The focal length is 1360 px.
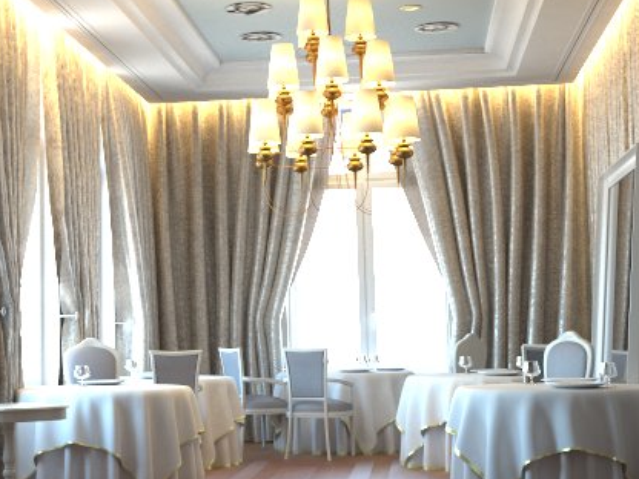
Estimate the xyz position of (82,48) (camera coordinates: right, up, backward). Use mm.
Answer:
(-2388, 1933, -13547)

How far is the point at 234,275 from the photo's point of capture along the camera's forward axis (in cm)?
1610

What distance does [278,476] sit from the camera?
12029 millimetres

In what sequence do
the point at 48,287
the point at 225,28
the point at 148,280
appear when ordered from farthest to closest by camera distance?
the point at 148,280, the point at 225,28, the point at 48,287

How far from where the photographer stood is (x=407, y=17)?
1355 cm

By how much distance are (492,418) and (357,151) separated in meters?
3.05

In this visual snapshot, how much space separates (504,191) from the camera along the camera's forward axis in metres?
16.2

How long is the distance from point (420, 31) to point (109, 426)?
595cm

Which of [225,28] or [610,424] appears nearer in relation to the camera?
[610,424]

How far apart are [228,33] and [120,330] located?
363 cm

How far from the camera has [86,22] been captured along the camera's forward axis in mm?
12049

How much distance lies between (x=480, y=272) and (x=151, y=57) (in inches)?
185

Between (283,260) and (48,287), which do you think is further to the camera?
(283,260)

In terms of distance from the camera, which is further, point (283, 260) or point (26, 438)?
point (283, 260)

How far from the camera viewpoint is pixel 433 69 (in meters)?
15.4

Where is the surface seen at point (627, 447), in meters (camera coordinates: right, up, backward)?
(2.03, -1.38, -9.49)

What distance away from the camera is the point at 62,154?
12491 millimetres

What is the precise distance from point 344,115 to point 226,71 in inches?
156

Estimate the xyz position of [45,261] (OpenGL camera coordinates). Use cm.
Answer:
(-260, -22, -1277)

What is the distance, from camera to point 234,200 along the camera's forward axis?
1646 centimetres

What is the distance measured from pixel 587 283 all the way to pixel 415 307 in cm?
696

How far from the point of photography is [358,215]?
54.4ft

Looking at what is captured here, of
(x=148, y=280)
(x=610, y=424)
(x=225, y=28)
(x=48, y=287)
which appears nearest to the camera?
(x=610, y=424)
